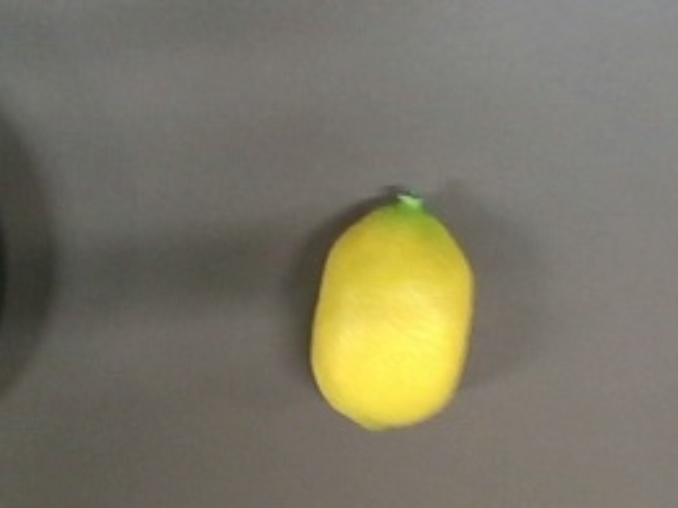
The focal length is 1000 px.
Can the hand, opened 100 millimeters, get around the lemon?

yes

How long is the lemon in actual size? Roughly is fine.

approx. 88 millimeters

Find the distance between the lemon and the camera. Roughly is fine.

approx. 354 millimeters

